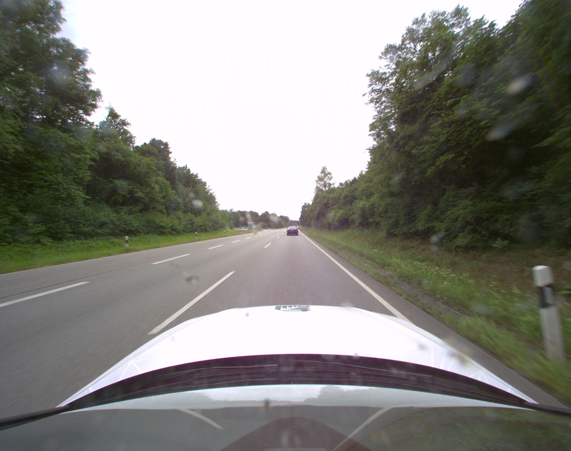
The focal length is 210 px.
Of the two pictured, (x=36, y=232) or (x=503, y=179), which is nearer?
(x=503, y=179)

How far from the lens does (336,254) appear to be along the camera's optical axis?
11100 millimetres

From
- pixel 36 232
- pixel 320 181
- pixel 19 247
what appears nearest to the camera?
pixel 19 247

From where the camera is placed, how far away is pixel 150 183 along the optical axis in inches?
931

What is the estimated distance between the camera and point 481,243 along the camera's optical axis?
7268 mm

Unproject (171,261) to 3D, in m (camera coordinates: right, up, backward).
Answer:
(-5.33, -1.66, -9.68)

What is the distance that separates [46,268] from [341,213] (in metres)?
27.9

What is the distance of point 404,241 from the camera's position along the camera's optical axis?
1244 cm

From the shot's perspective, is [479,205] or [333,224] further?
[333,224]

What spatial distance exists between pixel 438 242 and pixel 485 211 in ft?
8.31

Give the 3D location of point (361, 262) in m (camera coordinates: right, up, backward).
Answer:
(2.81, -1.47, -8.32)

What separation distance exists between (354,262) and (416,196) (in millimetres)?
6977

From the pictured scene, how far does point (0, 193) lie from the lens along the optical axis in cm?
1282

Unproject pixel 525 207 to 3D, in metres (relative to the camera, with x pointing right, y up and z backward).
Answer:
(7.09, 0.50, -6.40)

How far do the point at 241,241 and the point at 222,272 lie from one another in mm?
14875

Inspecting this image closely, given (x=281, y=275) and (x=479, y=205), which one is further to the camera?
(x=479, y=205)

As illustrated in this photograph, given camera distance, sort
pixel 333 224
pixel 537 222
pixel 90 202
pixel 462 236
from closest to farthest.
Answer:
pixel 537 222 < pixel 462 236 < pixel 90 202 < pixel 333 224

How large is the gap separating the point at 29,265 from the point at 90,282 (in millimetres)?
5445

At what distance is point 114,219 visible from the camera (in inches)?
719

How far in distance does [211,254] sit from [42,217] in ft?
39.2

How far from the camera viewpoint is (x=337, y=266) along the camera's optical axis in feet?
25.7

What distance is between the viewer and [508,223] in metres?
6.63

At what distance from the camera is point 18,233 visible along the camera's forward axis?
40.1ft
